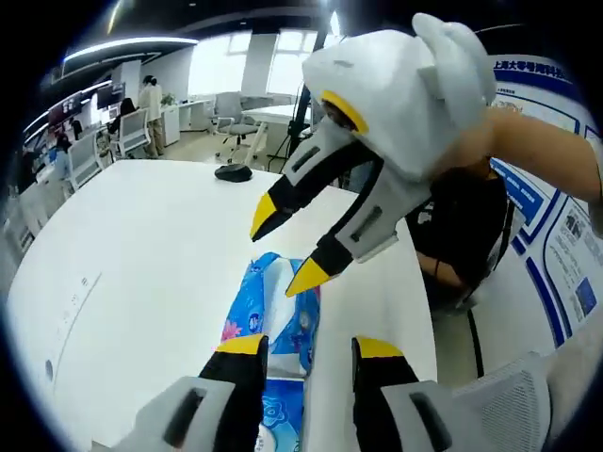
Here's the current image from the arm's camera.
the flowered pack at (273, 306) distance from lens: 185 millimeters
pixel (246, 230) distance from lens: 343 millimeters
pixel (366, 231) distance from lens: 121 millimeters
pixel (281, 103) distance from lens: 3180 millimeters
